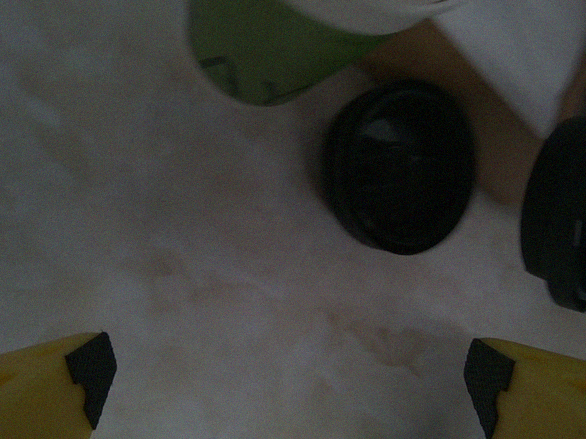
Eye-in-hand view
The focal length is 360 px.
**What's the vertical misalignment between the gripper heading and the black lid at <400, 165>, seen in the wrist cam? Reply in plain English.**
It's 1.3 cm up.

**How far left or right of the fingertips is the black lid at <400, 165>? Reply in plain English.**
Around 6.1 cm right.

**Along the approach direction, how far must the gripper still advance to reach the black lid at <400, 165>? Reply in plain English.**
Roughly 12.4 cm.

